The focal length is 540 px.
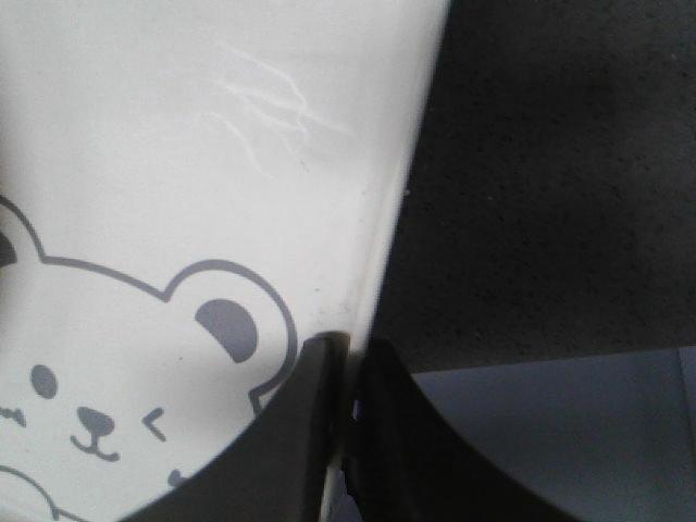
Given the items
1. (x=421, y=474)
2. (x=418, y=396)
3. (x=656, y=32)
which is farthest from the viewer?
(x=656, y=32)

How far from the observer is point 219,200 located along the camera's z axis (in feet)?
0.43

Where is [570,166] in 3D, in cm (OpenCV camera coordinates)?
(10.1, -3.4, 24.5)

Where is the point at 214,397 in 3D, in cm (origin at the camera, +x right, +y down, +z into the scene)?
(-3.4, 4.1, 13.9)

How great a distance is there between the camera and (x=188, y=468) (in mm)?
146

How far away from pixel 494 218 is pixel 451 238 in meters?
0.02

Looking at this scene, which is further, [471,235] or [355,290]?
[471,235]

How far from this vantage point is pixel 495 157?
25.1cm

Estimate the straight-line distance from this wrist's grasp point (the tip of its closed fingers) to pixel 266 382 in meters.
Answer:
0.03

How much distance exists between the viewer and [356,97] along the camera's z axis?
115 mm

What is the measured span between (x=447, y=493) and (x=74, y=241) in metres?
0.12

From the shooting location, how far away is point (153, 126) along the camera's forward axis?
0.13 m

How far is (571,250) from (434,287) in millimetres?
64

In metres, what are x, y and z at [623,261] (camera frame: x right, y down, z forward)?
(0.124, 0.009, 0.243)

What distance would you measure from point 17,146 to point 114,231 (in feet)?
0.11

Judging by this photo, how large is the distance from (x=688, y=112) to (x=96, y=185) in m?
0.23

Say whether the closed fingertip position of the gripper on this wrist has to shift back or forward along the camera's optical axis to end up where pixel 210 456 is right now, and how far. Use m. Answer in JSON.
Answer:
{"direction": "forward", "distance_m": 0.023}

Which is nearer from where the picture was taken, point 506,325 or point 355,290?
point 355,290

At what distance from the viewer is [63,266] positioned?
142mm

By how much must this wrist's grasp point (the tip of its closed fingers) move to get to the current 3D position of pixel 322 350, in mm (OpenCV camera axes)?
(-5, -8, -14)

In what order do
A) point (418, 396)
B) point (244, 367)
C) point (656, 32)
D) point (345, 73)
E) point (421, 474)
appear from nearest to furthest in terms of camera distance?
point (421, 474) < point (418, 396) < point (345, 73) < point (244, 367) < point (656, 32)

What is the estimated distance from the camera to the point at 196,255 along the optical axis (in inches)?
5.24

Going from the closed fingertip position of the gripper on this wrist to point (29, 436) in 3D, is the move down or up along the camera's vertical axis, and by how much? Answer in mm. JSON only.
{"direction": "down", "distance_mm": 27}

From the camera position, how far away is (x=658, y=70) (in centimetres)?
23.3

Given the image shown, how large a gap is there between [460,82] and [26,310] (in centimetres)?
19.9

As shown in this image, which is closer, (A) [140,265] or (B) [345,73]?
(B) [345,73]

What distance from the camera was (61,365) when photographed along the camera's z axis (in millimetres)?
148
